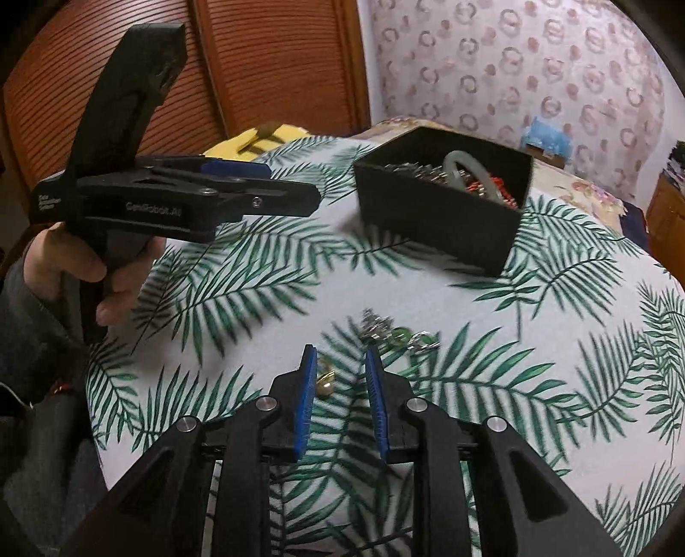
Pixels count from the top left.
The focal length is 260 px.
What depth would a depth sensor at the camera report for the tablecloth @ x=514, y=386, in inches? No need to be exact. 5
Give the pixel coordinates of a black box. x=441, y=223
